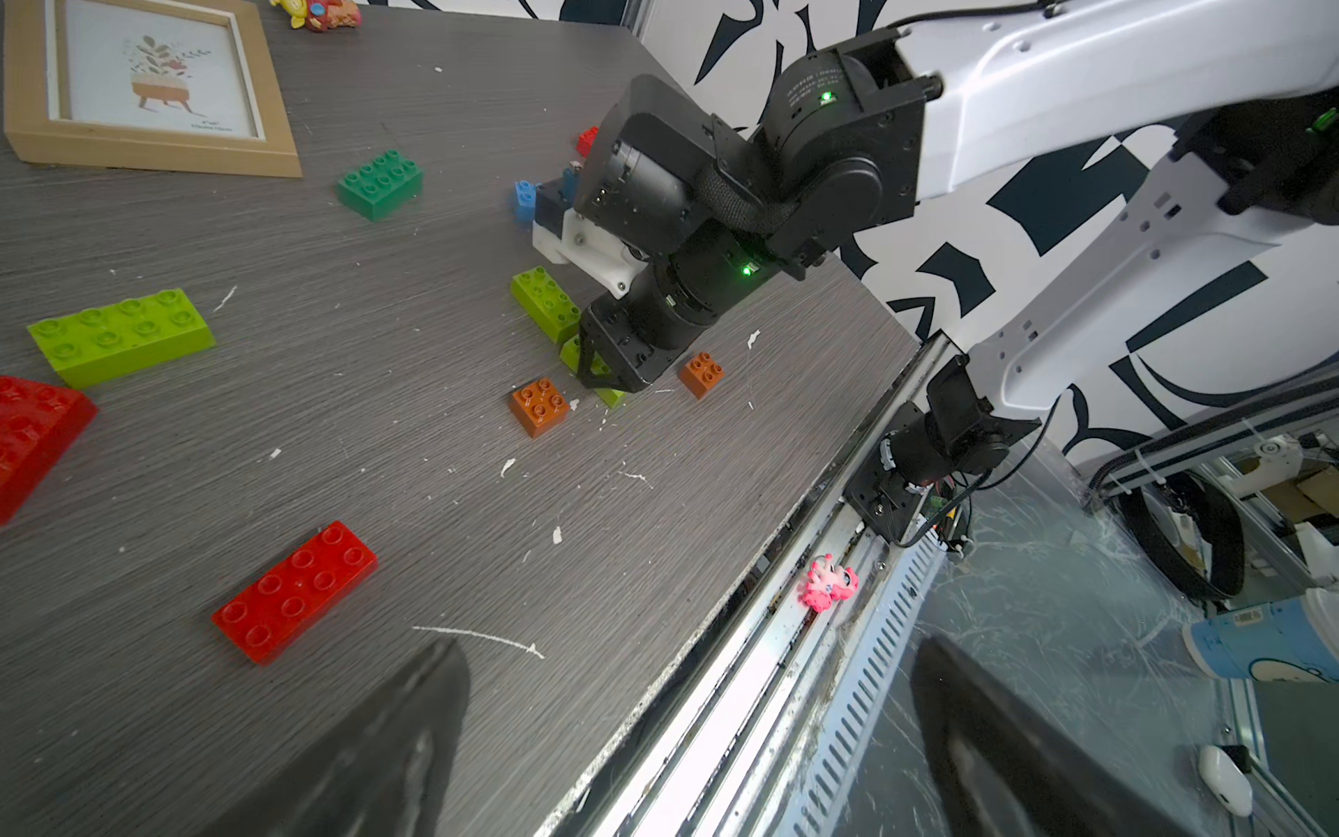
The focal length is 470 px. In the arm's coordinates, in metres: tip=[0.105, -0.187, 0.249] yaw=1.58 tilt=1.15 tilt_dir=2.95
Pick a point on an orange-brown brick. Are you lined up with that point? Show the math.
Orange-brown brick: pixel (537, 405)
Going straight down, the gripper lands at: (510, 732)
Gap right in the image ~ -0.024 m (as if seen from straight overhead; perspective puts the point's pixel right of the landing spot)
Gap up in the image ~ 0.193 m
Image right, in the arm's axes = (cos(yaw), sin(yaw)) = (cos(1.58), sin(1.58)) = (-0.009, 1.000)
Image up, in the arm's axes = (-sin(yaw), cos(yaw)) = (-1.000, -0.009)
Move = gap right * image right + gap up * image up = -0.024 * (-0.009, 1.000) + 0.193 * (-1.000, -0.009) = (-0.193, -0.026) m
New position = tip + move = (0.105, -0.187) + (-0.193, -0.026) = (-0.088, -0.213) m
Length of the move = sqrt((-0.193)**2 + (-0.026)**2) = 0.195 m
Lined up (within 0.02 m)? 0.195 >= 0.02, so no
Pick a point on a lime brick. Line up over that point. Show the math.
Lime brick: pixel (537, 291)
Going straight down, the gripper lands at: (510, 732)
Gap right in the image ~ -0.044 m (as if seen from straight overhead; perspective puts the point's pixel right of the landing spot)
Gap up in the image ~ 0.301 m
Image right, in the arm's axes = (cos(yaw), sin(yaw)) = (cos(1.58), sin(1.58)) = (-0.009, 1.000)
Image up, in the arm's axes = (-sin(yaw), cos(yaw)) = (-1.000, -0.009)
Move = gap right * image right + gap up * image up = -0.044 * (-0.009, 1.000) + 0.301 * (-1.000, -0.009) = (-0.301, -0.047) m
New position = tip + move = (0.105, -0.187) + (-0.301, -0.047) = (-0.196, -0.234) m
Length of the move = sqrt((-0.301)**2 + (-0.047)**2) = 0.305 m
Lined up before the move (within 0.02 m)? 0.305 >= 0.02, so no
